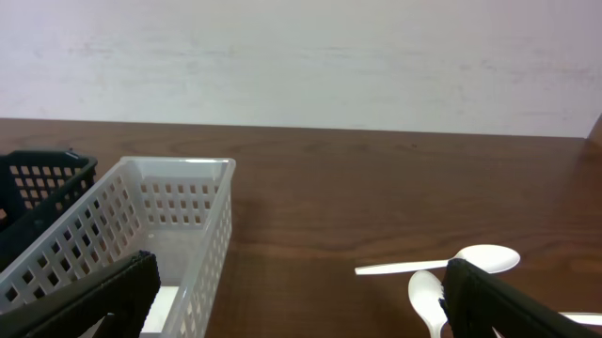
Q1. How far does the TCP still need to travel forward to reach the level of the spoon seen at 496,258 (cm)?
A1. 17.3 cm

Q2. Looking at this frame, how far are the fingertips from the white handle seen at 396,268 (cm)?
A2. 25.1 cm

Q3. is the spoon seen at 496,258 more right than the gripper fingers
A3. yes

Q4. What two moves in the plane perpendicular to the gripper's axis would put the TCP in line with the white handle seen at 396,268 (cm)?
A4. 10.0 cm right; 15.3 cm down

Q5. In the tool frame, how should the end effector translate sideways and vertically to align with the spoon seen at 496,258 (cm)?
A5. 20.1 cm right; 14.2 cm down

